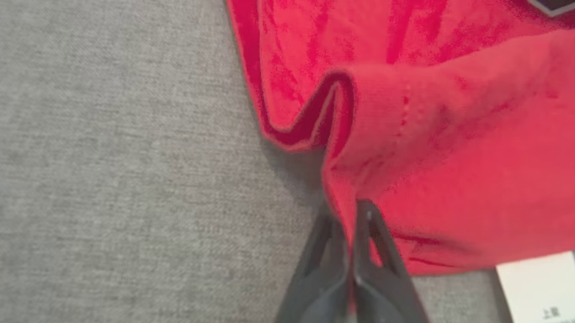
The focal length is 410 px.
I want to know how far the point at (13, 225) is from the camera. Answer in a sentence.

The point at (13, 225) sits about 11.3 cm away.

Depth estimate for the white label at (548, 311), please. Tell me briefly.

10.8 cm, roughly.

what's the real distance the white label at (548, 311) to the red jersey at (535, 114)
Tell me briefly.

7.2 cm or so.

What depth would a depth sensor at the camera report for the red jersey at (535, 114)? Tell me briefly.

Maybe 14.1 cm.

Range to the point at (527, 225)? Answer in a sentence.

It's about 11.9 cm away.

